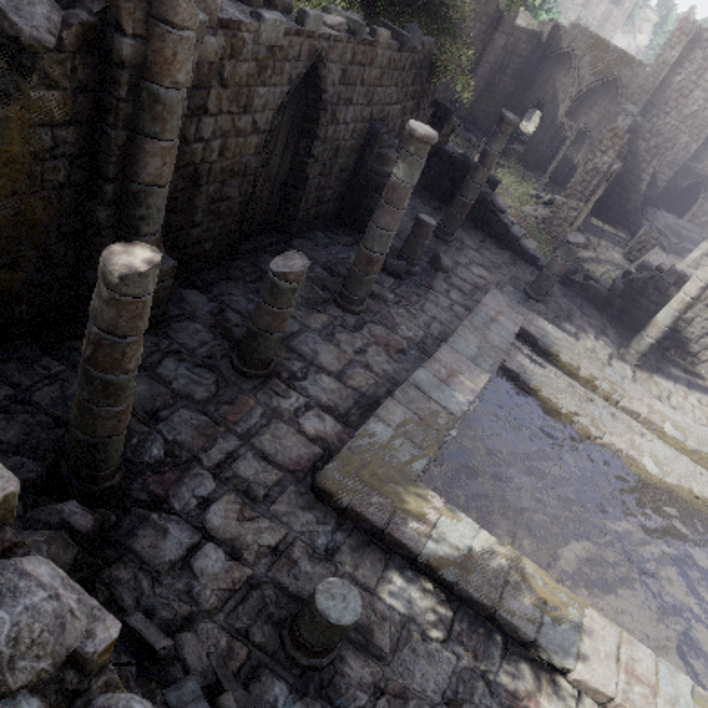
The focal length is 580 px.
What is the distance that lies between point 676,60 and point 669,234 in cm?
1319

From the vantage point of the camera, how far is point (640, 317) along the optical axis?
1909 centimetres

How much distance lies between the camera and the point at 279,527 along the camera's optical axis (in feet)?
26.0

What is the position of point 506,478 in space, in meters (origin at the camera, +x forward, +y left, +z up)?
(10.96, -2.98, -2.46)

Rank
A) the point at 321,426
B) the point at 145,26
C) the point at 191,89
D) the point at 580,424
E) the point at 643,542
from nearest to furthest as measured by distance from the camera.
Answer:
1. the point at 145,26
2. the point at 191,89
3. the point at 321,426
4. the point at 643,542
5. the point at 580,424

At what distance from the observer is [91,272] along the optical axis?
28.6ft

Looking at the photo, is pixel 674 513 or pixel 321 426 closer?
pixel 321 426

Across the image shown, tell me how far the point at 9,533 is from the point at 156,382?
6457 millimetres

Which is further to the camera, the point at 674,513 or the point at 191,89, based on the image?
the point at 674,513

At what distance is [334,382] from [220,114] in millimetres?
4781

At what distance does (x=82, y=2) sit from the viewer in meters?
6.74

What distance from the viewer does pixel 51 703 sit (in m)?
2.66

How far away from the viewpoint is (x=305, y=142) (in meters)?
12.9

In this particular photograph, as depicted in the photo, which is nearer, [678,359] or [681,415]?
[681,415]

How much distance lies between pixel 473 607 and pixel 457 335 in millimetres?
6549

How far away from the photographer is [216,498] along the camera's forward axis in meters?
7.89

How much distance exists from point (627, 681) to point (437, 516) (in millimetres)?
3474

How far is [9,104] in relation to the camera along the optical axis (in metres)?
6.68

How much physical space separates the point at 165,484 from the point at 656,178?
47.6 metres

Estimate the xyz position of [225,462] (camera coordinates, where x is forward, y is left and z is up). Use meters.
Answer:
(8.43, 1.85, -1.61)

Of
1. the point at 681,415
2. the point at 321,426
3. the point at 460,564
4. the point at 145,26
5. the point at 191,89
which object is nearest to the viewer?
the point at 145,26

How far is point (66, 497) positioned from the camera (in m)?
6.98

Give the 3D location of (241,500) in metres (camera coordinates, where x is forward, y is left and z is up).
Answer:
(8.02, 1.54, -2.07)
